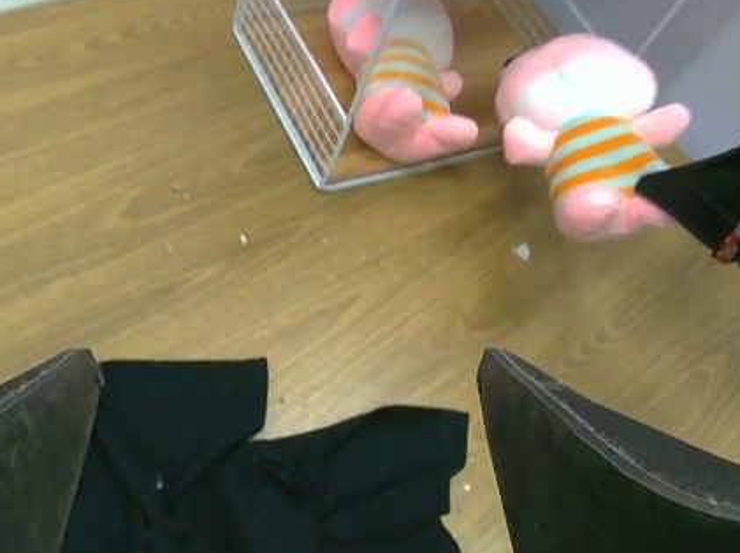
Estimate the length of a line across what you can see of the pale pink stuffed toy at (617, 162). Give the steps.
Real size ≈ 16.4 cm
Edges: (533, 50), (664, 224)
Size in pixels = sqrt((664 - 533)^2 + (224 - 50)^2) = 218 px
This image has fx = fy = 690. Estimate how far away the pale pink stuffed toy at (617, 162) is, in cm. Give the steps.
Distance from the camera = focal length * real size / size in pixels = 690 * 16.4 / 218 = 51.9 cm
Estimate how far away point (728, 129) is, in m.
0.716
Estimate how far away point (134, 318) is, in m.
0.478
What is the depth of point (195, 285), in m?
0.502
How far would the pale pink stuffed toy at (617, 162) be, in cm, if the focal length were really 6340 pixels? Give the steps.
Distance from the camera = focal length * real size / size in pixels = 6340 * 16.4 / 218 = 477.0 cm
